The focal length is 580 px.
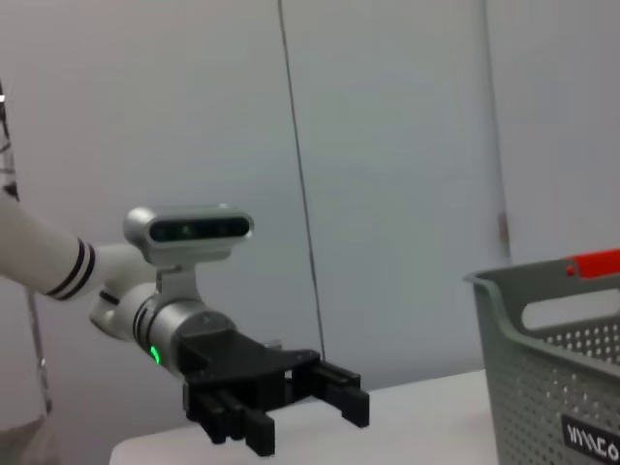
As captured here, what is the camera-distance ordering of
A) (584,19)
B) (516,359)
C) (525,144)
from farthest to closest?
(525,144)
(584,19)
(516,359)

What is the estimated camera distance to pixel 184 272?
466 millimetres

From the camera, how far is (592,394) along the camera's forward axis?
0.375m

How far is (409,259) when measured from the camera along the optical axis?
0.903 m

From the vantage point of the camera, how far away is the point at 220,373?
0.366 metres

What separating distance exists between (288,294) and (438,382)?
0.831ft

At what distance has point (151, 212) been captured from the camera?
418 millimetres

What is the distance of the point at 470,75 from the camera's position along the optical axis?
2.907 ft

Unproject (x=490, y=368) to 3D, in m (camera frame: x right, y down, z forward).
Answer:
(0.150, 0.115, 0.508)

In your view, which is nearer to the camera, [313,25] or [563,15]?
[563,15]

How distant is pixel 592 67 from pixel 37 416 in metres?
2.808

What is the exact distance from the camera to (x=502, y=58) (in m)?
0.858

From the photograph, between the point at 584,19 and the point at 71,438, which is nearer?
the point at 584,19

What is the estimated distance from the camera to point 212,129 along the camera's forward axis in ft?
2.851

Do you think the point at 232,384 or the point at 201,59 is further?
the point at 201,59

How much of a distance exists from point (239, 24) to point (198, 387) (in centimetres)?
64.5

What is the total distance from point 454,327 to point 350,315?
16.5 cm

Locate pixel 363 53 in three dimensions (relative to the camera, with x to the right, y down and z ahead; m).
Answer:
(0.071, -0.269, 0.875)

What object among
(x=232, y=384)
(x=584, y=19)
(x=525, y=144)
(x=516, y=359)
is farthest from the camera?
(x=525, y=144)

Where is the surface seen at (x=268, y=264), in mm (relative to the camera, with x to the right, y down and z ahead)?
(-72, 46, 890)

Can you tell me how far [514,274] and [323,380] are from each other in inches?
9.73

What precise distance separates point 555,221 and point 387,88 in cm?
30.7

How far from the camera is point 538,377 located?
436mm
